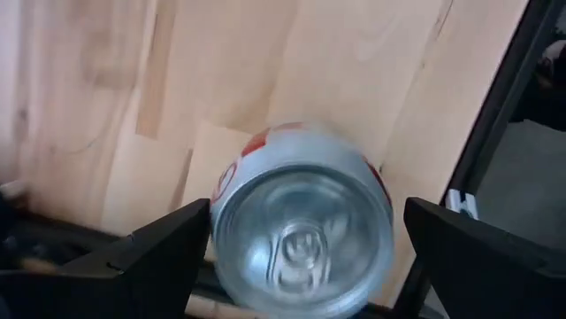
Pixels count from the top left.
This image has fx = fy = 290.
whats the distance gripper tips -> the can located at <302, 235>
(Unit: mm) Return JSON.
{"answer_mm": 21}
